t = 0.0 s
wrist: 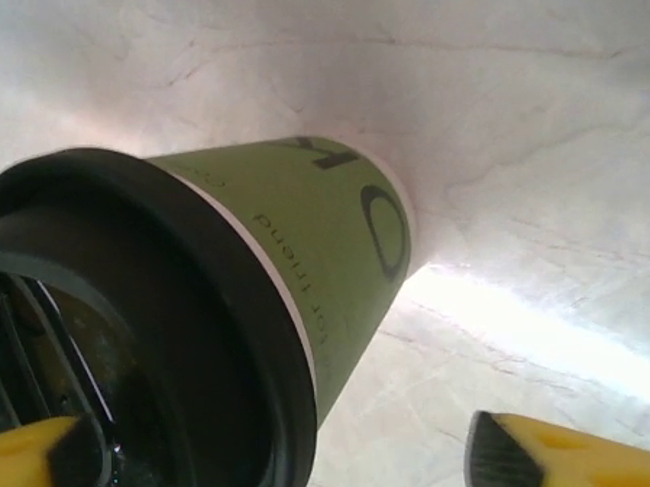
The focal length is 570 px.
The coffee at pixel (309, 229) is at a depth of 11.4 centimetres.
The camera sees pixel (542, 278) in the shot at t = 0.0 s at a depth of 17.7 centimetres.
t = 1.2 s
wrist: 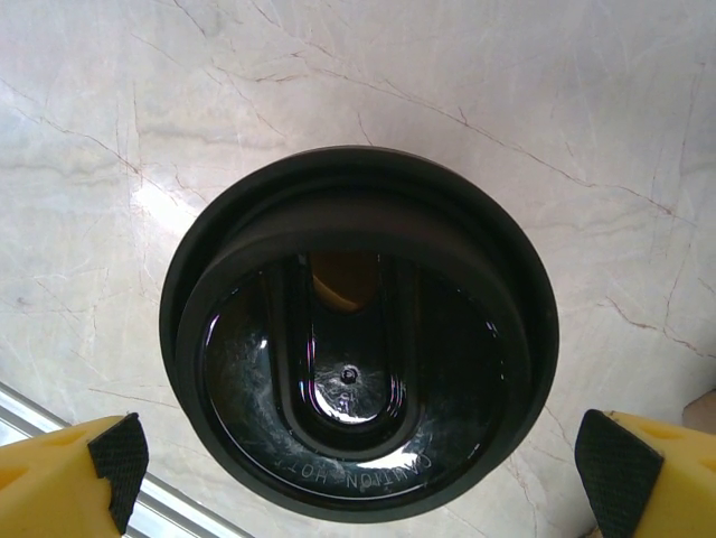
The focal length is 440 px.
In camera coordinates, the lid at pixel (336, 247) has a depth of 7.7 centimetres.
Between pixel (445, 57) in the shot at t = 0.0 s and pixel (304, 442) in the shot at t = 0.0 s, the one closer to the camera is pixel (304, 442) in the shot at t = 0.0 s.
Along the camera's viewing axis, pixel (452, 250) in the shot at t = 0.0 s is 18.6 centimetres out.
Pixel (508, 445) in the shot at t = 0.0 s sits 8.4 centimetres from the camera.
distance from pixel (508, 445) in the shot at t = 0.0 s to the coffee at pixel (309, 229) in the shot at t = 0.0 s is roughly 5.3 centimetres
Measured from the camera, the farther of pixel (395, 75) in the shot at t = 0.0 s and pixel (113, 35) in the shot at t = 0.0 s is pixel (113, 35) in the shot at t = 0.0 s.
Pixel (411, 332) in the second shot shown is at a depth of 8.7 centimetres.
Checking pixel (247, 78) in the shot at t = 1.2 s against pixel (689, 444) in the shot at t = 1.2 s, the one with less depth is pixel (689, 444) in the shot at t = 1.2 s.
